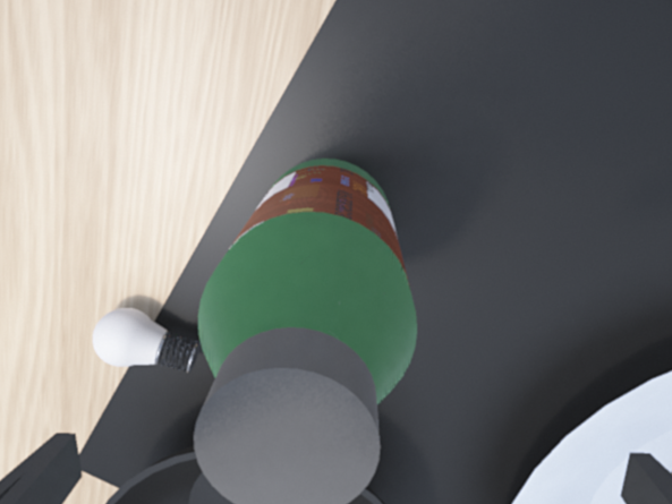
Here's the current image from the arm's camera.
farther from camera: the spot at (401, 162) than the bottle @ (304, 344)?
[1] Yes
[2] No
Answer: [1] Yes
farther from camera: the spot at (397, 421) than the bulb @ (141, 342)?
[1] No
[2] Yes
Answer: [2] Yes
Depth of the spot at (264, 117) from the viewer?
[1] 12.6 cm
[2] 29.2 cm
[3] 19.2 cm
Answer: [3] 19.2 cm
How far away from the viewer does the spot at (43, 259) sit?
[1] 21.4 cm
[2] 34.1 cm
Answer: [1] 21.4 cm
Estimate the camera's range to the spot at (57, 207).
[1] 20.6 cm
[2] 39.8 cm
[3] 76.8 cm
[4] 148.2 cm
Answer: [1] 20.6 cm
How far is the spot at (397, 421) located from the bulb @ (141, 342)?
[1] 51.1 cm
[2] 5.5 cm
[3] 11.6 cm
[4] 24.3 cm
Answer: [3] 11.6 cm
